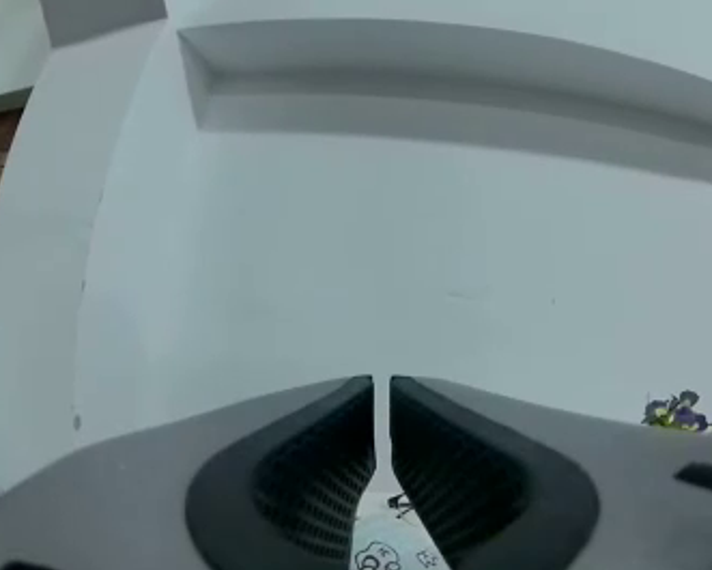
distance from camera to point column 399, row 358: 22.5 in
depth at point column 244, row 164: 24.4 in
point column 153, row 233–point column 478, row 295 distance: 24.1 in
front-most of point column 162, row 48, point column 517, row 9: point column 517, row 9
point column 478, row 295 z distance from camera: 22.0 in
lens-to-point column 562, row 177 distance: 21.4 in
